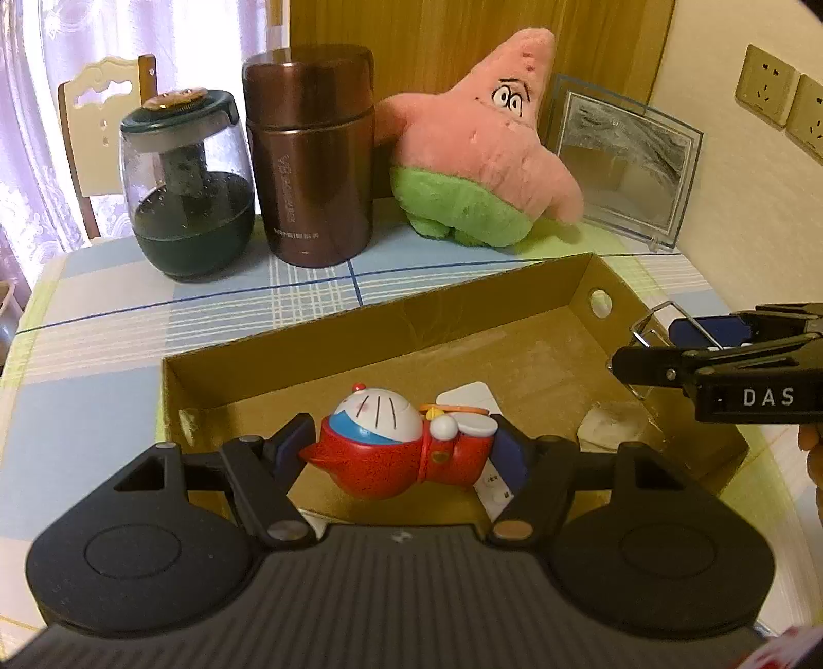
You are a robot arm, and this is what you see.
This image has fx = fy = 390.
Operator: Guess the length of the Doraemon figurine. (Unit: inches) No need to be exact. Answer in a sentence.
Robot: I'd put the Doraemon figurine at 2 inches.
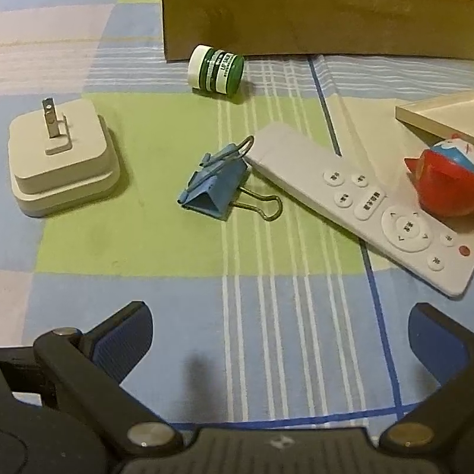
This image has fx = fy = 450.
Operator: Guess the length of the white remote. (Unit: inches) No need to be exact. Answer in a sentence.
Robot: I'd put the white remote at 6 inches.
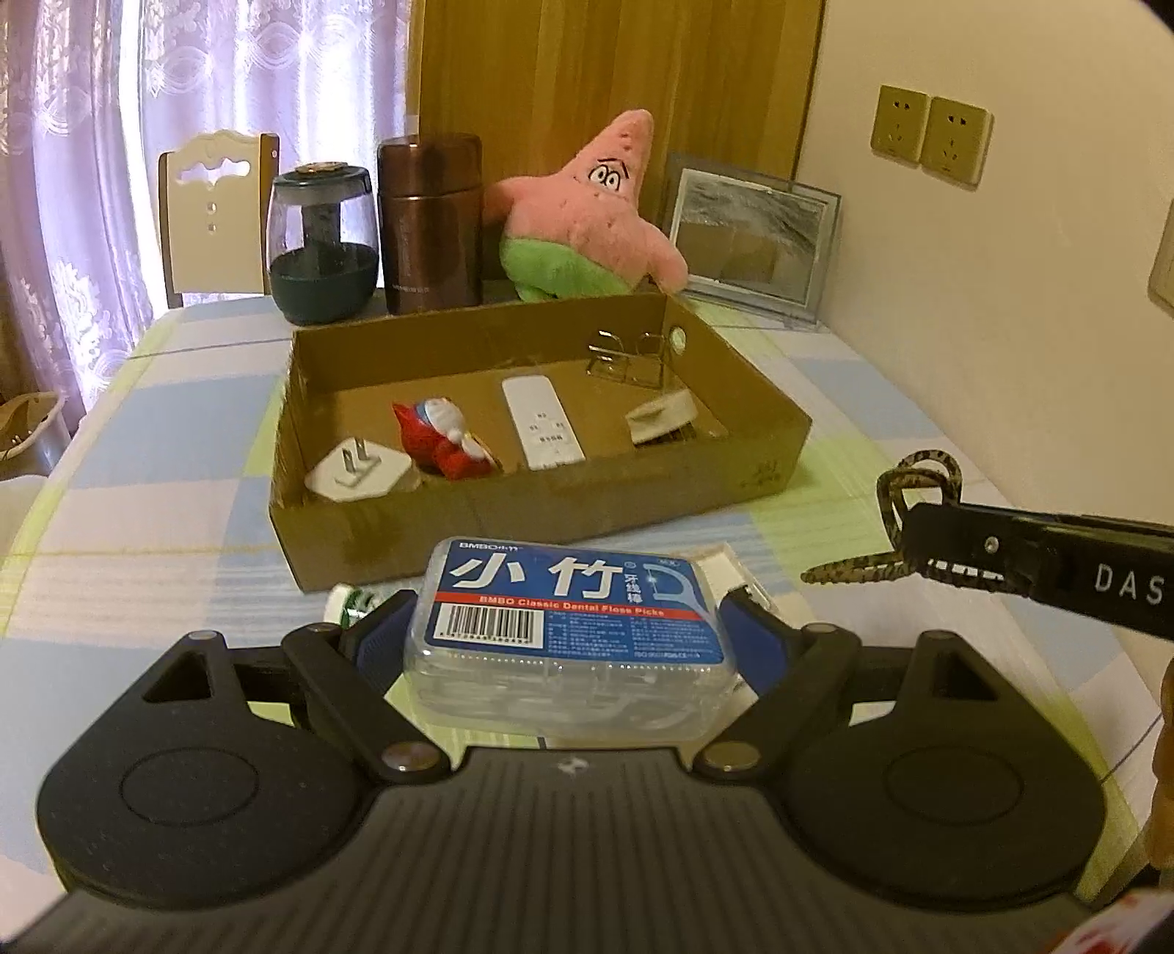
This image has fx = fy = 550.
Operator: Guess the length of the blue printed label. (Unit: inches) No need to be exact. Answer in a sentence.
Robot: I'd put the blue printed label at 3 inches.
